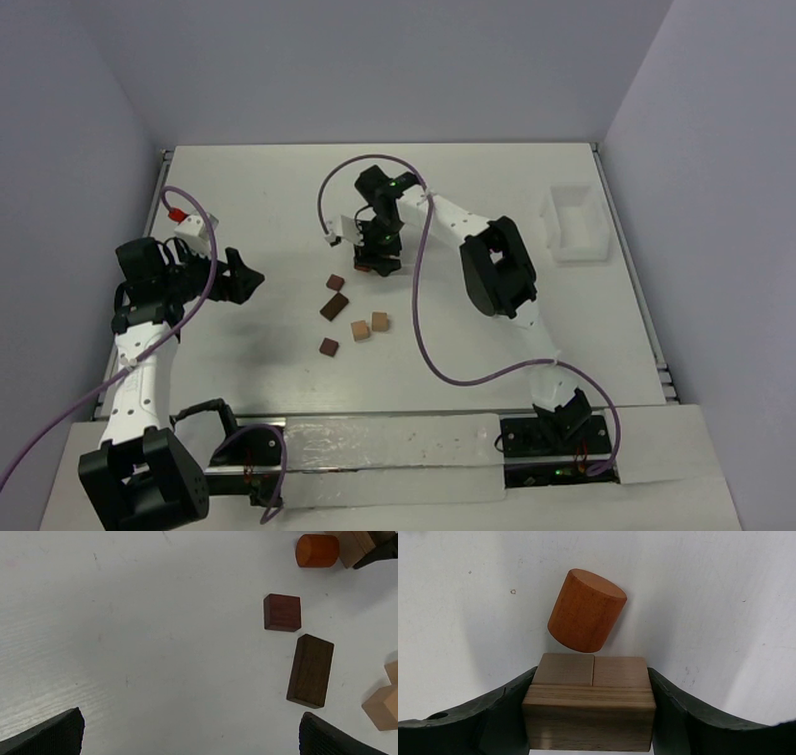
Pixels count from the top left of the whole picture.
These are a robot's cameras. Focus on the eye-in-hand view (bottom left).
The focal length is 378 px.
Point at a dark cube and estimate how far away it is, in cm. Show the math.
Location: (282, 612)
Edges: (263, 613), (300, 613)
Span in the image = 300 − 263 = 37 px
True span ≈ 3.2 cm
Distance = focal length × true span ÷ span in the image = 378 × 3.2 ÷ 37 = 32.7 cm
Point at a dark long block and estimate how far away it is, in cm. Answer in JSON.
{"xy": [311, 670], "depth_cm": 32.1}
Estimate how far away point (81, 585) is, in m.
0.299
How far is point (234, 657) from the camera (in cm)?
32.0
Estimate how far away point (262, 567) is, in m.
0.346
